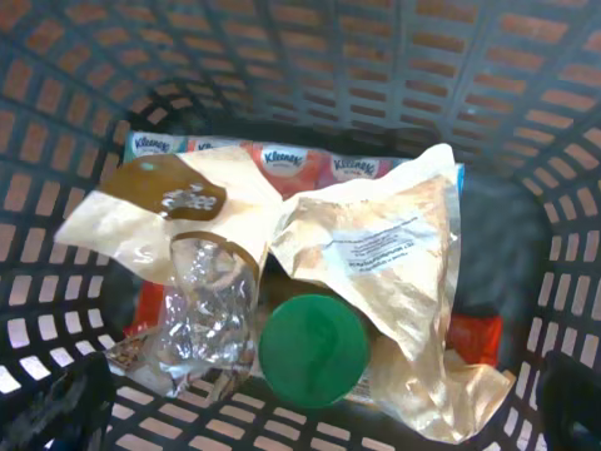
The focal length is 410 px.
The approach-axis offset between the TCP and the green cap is 11.6 cm.
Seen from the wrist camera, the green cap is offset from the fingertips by 0.9 cm left.
